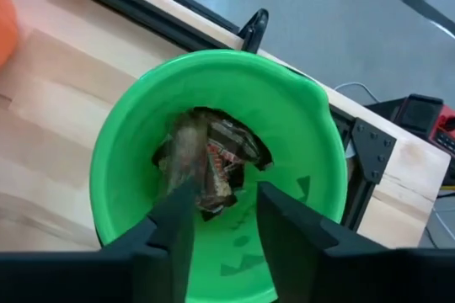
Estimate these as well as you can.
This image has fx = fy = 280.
Is the green basket near column 232, row 81 less than 200 mm away from the gripper tips or not?
Yes.

